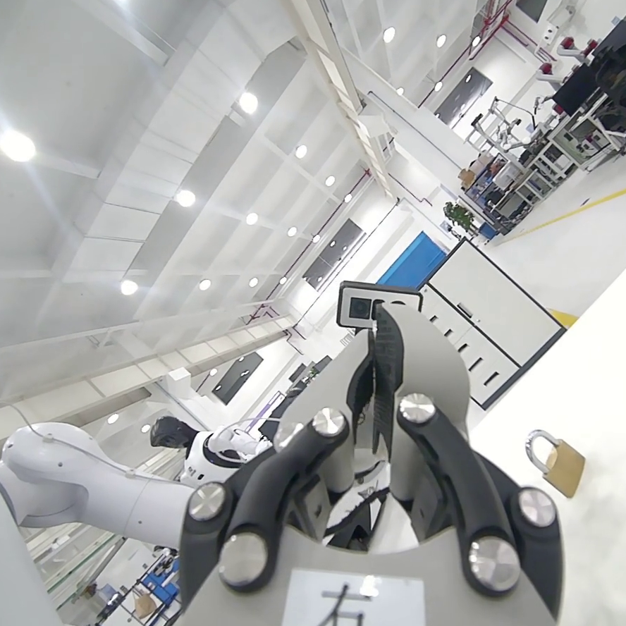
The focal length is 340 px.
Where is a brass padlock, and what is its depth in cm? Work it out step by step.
Pixel: (557, 464)
Edges: (542, 475), (568, 444)
Size in pixels = √((568 - 542)² + (475 - 444)²) = 40 px
Actual size ≈ 4.1 cm
Distance = focal length × actual size / size in pixels = 340 × 4.1 / 40 = 34.8 cm
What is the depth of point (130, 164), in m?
3.189
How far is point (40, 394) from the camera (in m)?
3.830
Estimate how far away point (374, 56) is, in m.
4.803
